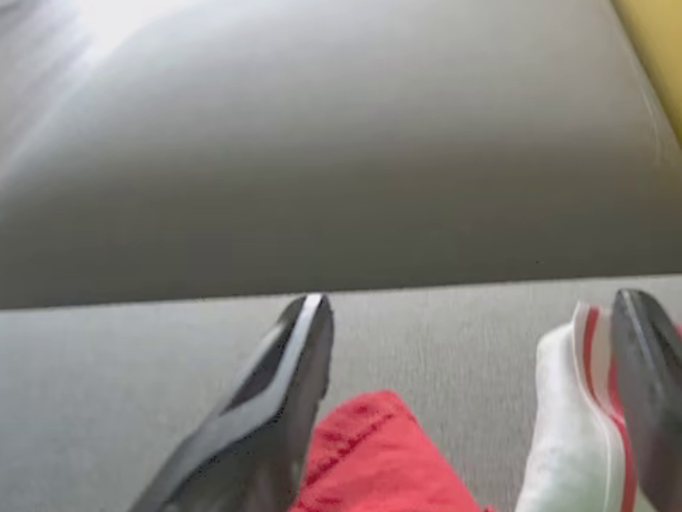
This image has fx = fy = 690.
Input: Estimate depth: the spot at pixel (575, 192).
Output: 0.478m
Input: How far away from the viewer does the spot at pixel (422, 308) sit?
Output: 0.360m
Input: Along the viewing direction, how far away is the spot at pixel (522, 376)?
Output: 0.305m
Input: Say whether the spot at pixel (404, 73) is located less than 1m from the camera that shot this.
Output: Yep
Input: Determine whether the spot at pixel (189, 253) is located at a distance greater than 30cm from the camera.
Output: Yep
